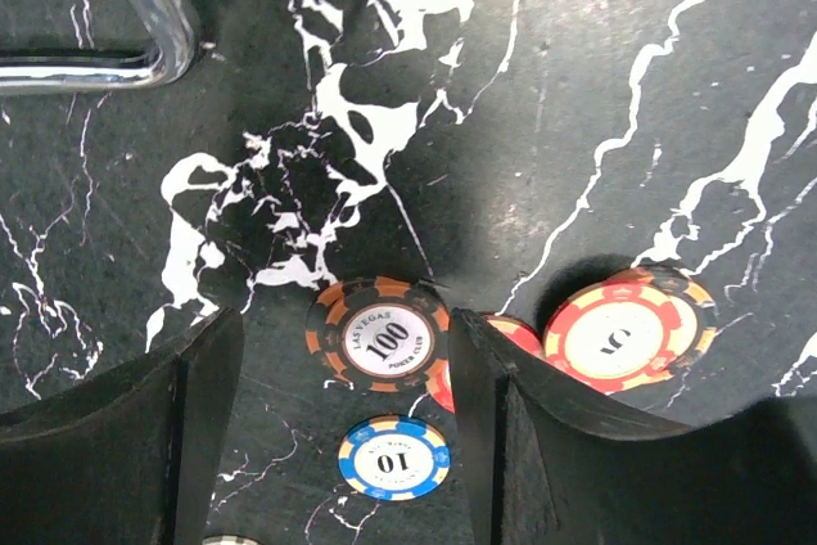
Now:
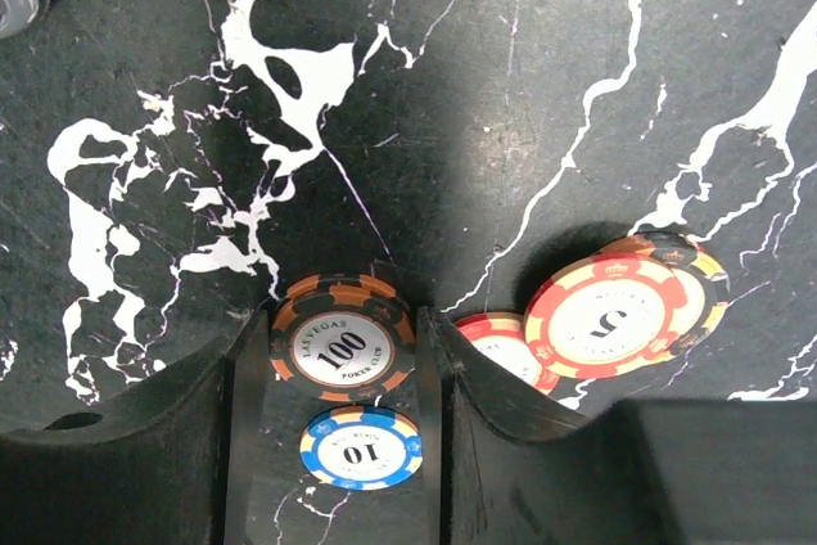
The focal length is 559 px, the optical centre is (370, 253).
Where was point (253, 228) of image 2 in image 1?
[321, 248]
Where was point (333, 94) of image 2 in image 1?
[398, 141]
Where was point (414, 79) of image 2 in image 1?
[462, 132]
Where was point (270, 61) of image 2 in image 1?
[351, 113]
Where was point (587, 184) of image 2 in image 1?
[598, 222]
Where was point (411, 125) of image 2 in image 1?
[458, 168]
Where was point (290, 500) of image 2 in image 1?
[323, 510]
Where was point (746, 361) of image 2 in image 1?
[736, 386]
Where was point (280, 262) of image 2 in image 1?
[340, 279]
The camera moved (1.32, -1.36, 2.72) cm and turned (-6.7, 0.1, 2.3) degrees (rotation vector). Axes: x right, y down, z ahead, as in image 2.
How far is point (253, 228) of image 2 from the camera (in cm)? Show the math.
Match in image 1: (321, 248)
Lens distortion: small
Without the rotation = (321, 248) rotated by (6.7, -0.1, -2.3) degrees = (318, 184)
Parallax in x = 318 - 253 = 65 px
Pixels from centre = 318 - 370 = -52 px
Depth = (focal length * move right - pixels from centre * move ahead) / parallax = (559 * 1.32 - (-52) * 2.72) / 65 = (737.88 - (-141.44)) / 65 = 879.32 / 65 = 13.5 cm
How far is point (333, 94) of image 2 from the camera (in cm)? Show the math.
Match in image 1: (398, 141)
Lens distortion: small
Without the rotation = (398, 141) rotated by (6.7, -0.1, -2.3) degrees = (392, 70)
Parallax in x = 392 - 333 = 59 px
Pixels from centre = 392 - 370 = 22 px
Depth = (focal length * move right - pixels from centre * move ahead) / parallax = (559 * 1.32 - 22 * 2.72) / 59 = (737.88 - 59.84) / 59 = 678.04 / 59 = 11.5 cm
